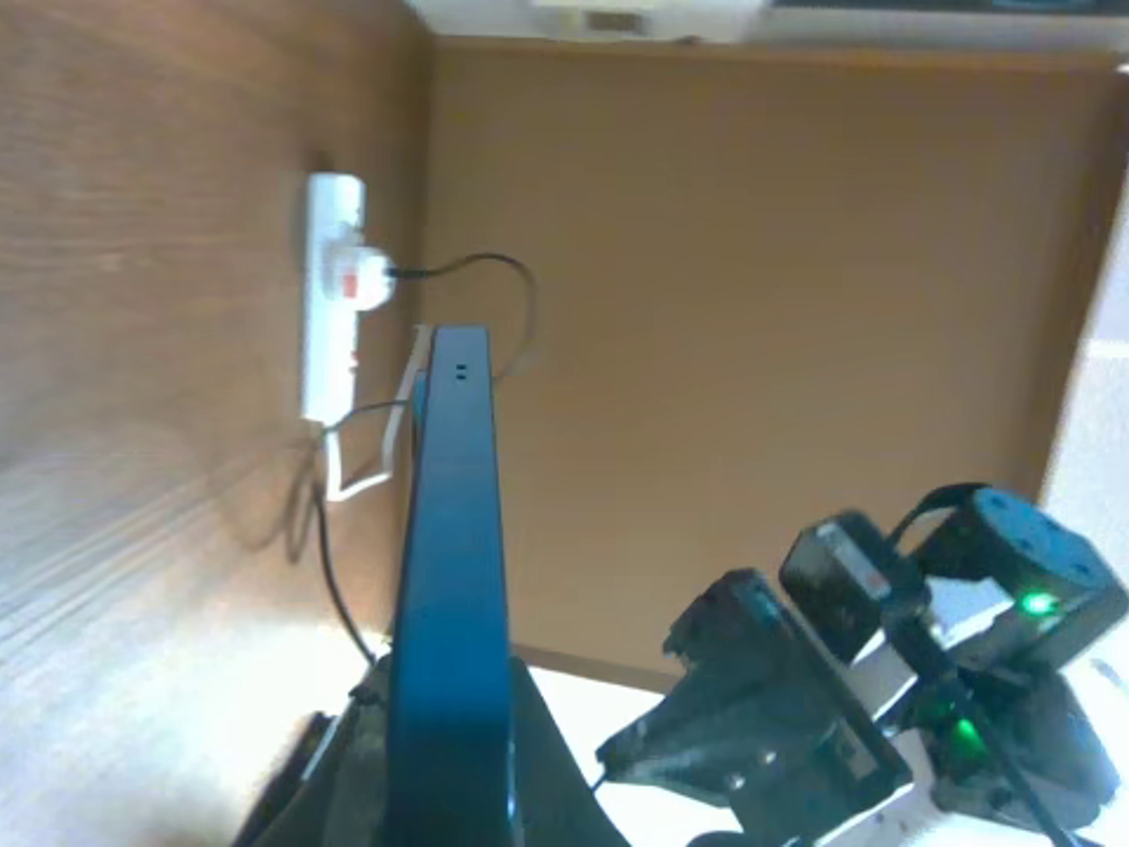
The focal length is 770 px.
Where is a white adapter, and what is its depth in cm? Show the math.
Position in the image: (349, 269)
Edge pixels: (345, 415), (352, 176)
Size in pixels = √((352 - 345)² + (415 - 176)²) = 239 px
Physical size ≈ 20.6 cm
Distance from the camera = focal length · physical size / size in pixels = 770 · 20.6 / 239 = 66.4 cm
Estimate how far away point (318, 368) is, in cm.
64.4
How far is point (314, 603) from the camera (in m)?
0.743
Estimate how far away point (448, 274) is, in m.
1.003
